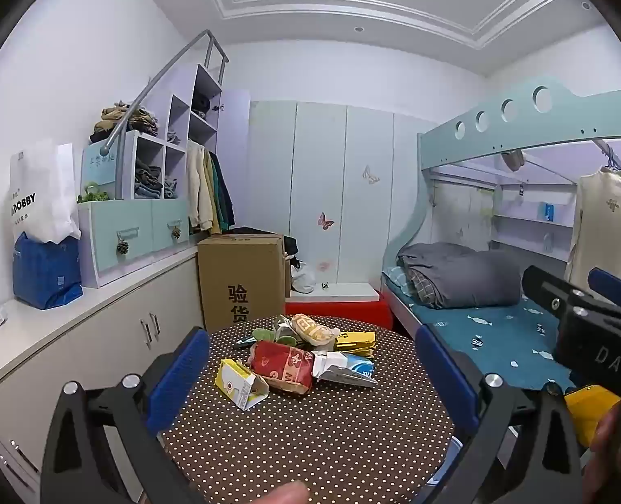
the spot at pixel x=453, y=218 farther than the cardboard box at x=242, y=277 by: 2 ft
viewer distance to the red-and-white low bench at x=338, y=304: 6 ft
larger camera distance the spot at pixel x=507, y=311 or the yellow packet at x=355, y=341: the spot at pixel x=507, y=311
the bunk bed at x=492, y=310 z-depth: 4 ft
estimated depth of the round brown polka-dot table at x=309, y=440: 1 ft
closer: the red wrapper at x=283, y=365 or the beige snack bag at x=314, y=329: the red wrapper
